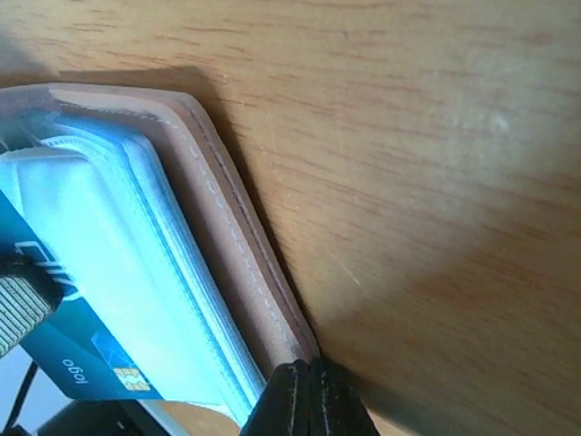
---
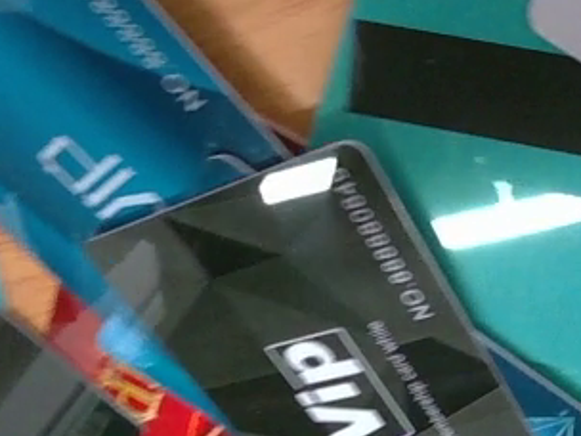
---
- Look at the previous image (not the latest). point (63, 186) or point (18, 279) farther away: Point (18, 279)
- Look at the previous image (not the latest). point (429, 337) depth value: 2.6 inches
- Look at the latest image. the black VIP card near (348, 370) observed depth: 4.8 inches
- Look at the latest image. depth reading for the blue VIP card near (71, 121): 4.5 inches
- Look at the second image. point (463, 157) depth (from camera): 3.9 inches
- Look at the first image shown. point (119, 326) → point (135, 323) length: 0.3 inches
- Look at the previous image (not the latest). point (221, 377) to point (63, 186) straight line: 1.9 inches
